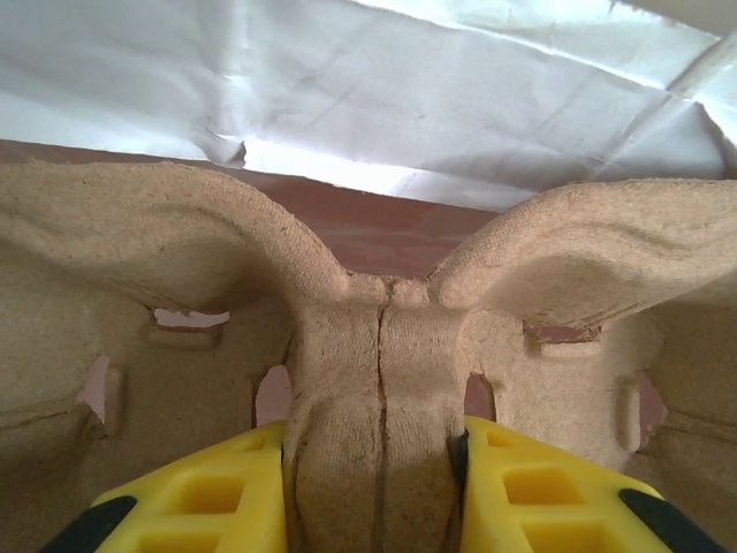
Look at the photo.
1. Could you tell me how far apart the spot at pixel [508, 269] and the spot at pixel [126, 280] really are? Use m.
0.072 m
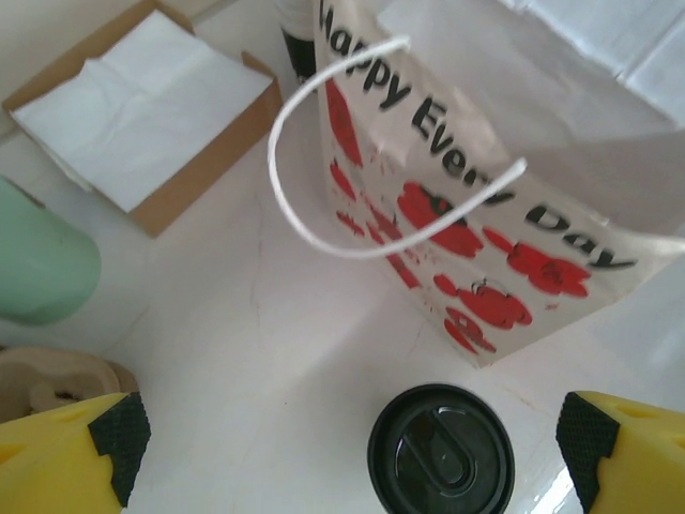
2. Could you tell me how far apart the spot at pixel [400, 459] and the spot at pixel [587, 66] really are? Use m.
0.250 m
